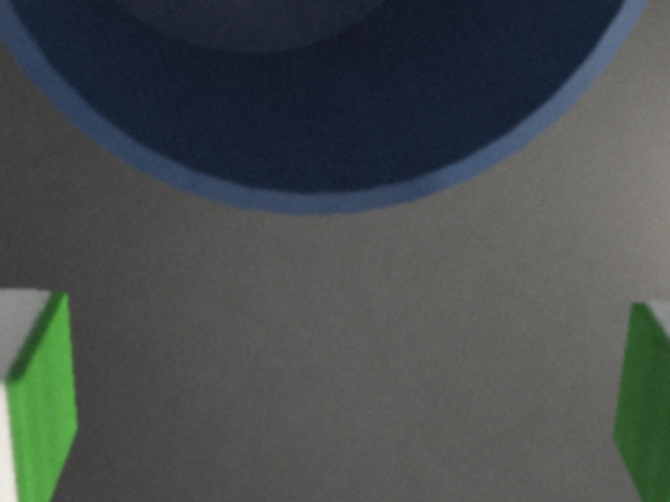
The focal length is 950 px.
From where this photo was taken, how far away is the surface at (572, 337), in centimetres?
25.0 cm
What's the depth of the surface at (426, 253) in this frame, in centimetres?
23.2 cm
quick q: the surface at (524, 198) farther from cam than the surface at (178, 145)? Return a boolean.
true
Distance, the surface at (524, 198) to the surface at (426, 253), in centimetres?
2.7 cm
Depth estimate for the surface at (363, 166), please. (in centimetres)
13.4 cm
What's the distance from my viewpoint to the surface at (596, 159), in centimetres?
23.1 cm
